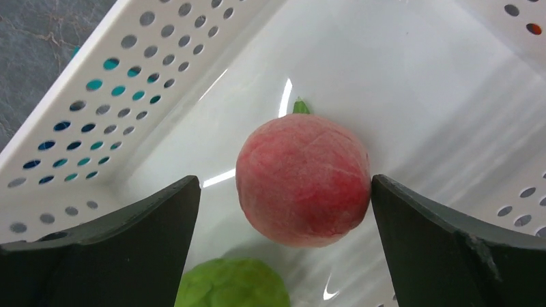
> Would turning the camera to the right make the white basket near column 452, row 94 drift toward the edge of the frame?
no
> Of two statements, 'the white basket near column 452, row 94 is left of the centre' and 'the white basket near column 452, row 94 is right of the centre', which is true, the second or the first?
the second
